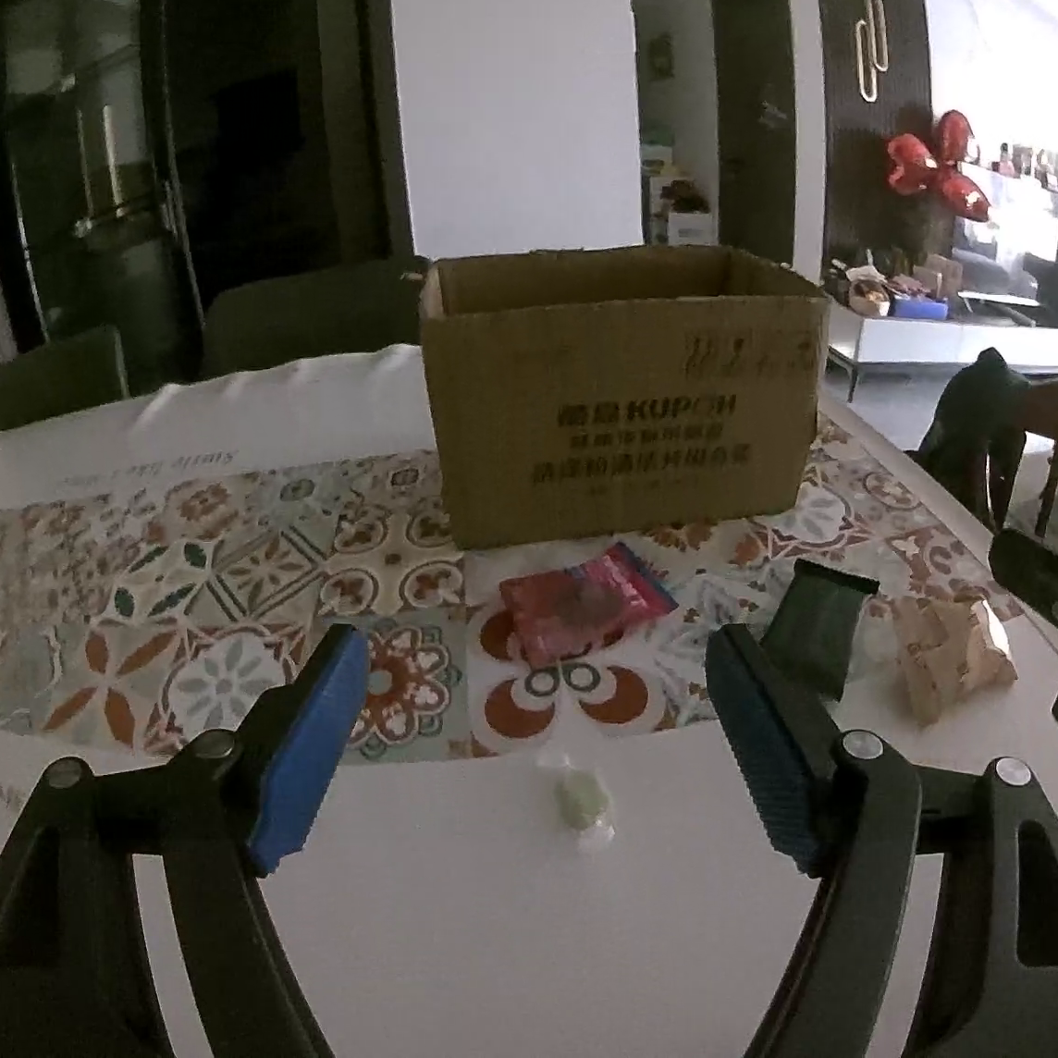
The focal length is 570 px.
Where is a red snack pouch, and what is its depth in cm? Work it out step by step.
Location: (577, 608)
Endpoints: (514, 627), (654, 579)
Span in the image = sqrt((654 - 514)^2 + (627 - 579)^2) = 148 px
Physical span: about 7.7 cm
Depth = focal length * physical span / span in the image = 570 * 7.7 / 148 = 29.7 cm
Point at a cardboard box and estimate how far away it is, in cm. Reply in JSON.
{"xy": [623, 387], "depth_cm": 29.4}
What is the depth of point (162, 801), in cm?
6.0
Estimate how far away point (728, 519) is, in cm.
35.7
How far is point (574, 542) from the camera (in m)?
0.349
